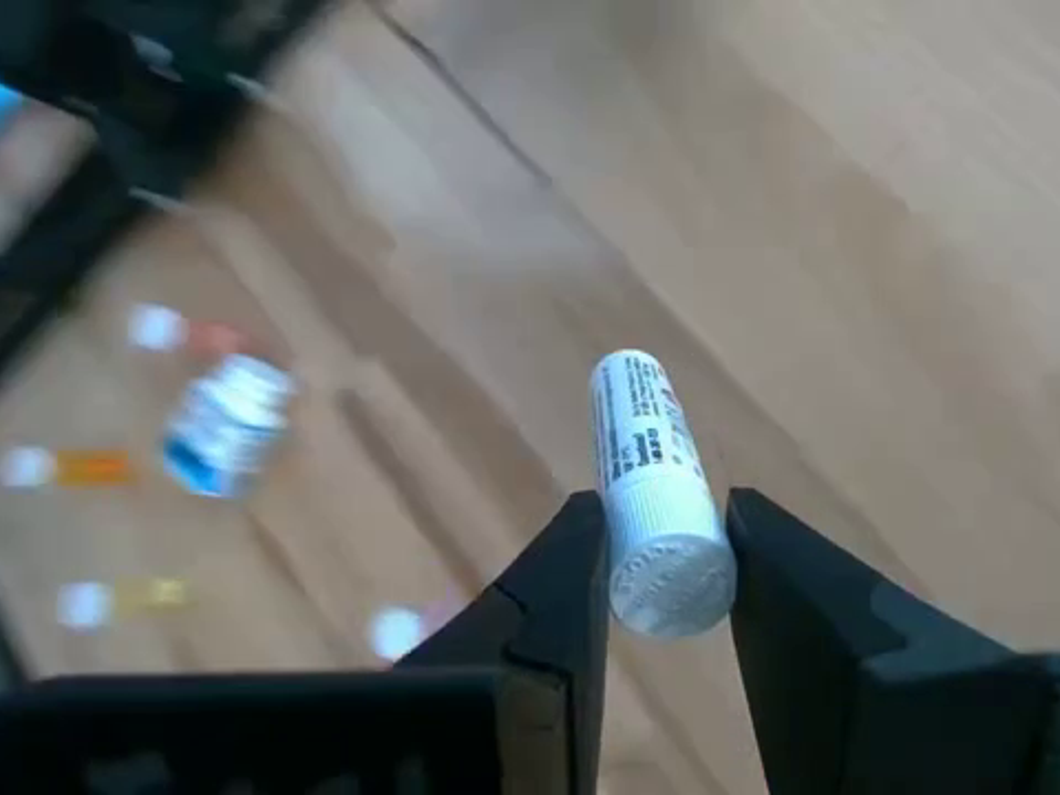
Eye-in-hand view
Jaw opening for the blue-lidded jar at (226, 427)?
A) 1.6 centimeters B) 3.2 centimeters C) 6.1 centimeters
C
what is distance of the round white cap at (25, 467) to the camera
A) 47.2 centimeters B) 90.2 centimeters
A
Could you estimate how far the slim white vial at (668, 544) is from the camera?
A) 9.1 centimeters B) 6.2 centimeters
A
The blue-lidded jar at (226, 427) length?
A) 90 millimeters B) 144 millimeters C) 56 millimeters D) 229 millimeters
A
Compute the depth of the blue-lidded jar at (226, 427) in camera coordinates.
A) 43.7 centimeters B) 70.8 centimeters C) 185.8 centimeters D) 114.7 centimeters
A
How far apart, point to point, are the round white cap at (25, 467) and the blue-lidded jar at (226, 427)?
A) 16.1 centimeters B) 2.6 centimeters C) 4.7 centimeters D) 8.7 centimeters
A
